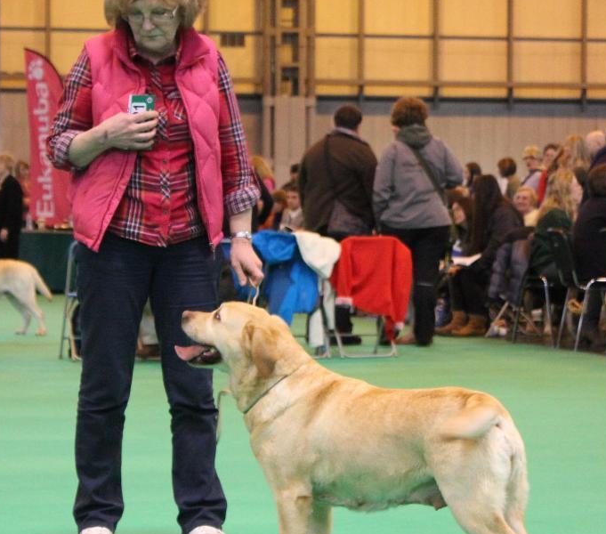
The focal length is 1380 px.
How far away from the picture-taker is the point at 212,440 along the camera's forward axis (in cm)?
370

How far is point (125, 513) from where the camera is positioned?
427 cm

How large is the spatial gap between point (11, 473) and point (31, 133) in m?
11.4

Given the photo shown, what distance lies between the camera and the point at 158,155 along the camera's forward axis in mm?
3539

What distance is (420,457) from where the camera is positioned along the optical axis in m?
3.12

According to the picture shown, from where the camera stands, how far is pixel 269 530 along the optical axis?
4.03m

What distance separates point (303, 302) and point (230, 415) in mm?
2525

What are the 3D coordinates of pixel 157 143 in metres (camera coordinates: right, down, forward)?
(-0.37, -0.31, 3.53)

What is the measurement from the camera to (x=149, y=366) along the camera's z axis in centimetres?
884

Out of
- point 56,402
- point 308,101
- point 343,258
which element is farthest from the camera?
point 308,101

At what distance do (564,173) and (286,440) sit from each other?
7791mm

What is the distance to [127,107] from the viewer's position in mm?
3495

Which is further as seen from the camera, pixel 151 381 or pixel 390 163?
pixel 390 163

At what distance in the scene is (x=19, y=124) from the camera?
2303 centimetres

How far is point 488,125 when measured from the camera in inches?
937

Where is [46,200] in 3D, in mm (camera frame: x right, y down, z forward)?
(-2974, -769, 16040)

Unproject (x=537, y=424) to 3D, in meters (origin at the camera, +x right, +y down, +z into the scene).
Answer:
(1.08, 0.72, 6.31)

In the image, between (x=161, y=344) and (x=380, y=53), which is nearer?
(x=161, y=344)

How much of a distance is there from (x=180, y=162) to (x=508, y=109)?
20.9 meters

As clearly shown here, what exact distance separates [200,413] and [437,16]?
20.6 m

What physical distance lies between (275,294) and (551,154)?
6.32 metres

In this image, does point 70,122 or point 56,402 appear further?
point 56,402

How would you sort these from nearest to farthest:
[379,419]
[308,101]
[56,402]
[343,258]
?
[379,419], [56,402], [343,258], [308,101]
